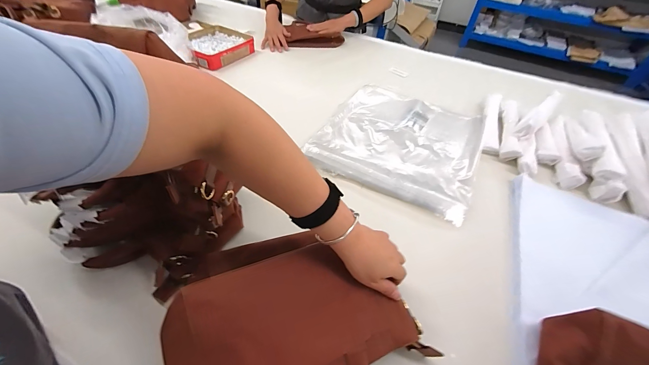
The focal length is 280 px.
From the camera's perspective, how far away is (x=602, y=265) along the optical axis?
51.6 cm

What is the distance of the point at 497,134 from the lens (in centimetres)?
79.0

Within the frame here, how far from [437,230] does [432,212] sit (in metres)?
0.043

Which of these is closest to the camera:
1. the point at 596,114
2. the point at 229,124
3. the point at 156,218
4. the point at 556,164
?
the point at 229,124

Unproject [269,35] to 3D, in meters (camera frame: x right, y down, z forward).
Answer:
(-0.235, -0.626, 1.179)

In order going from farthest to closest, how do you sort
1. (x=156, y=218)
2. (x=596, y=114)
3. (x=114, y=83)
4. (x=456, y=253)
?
(x=596, y=114)
(x=456, y=253)
(x=156, y=218)
(x=114, y=83)

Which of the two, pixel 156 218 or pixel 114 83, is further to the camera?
pixel 156 218

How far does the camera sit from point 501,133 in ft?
2.581

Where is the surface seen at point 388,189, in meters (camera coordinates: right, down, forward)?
(0.146, 0.016, 0.629)

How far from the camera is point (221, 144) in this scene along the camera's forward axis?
257 millimetres

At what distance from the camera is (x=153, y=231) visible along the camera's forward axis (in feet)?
1.549

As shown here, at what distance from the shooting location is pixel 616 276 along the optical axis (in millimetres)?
502

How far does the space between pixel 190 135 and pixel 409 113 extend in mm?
756

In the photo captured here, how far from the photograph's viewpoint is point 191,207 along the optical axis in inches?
16.13

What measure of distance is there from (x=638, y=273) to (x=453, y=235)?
32.7 cm

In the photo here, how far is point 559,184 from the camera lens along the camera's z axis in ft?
2.262

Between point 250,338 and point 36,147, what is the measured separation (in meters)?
0.243

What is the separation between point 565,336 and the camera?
1.233 ft

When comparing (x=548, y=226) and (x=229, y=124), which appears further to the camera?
(x=548, y=226)

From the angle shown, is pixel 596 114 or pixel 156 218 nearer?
pixel 156 218

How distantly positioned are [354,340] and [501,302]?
0.290 meters

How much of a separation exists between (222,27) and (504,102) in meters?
1.117

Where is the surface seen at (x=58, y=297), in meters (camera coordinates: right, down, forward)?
(-0.398, 0.172, 0.415)
